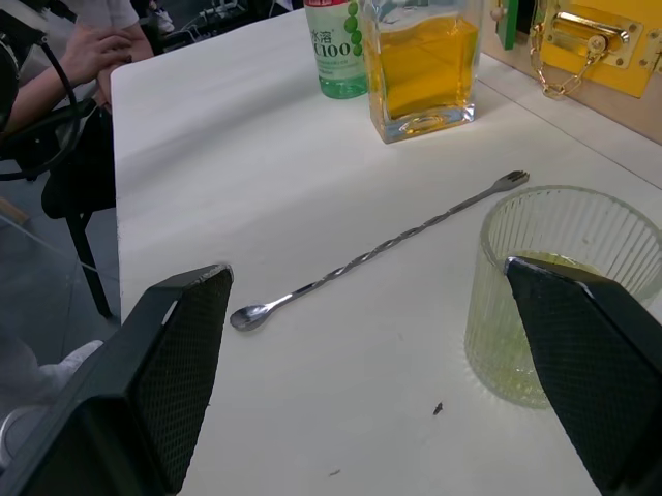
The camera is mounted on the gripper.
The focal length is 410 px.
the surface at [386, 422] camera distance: 214 mm
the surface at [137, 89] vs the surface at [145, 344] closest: the surface at [145, 344]
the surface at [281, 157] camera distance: 389 mm
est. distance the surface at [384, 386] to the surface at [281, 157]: 242 mm
